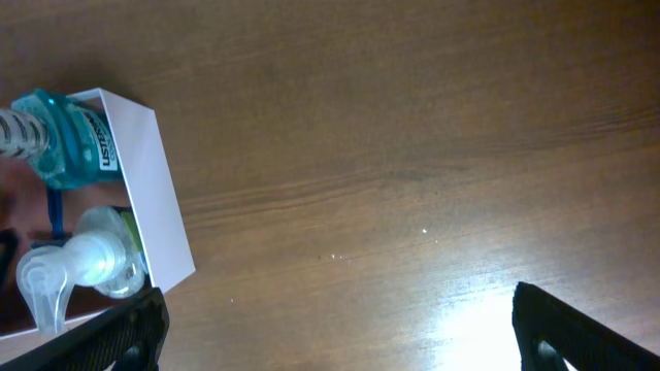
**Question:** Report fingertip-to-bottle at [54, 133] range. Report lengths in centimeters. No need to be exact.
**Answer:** ~26 centimetres.

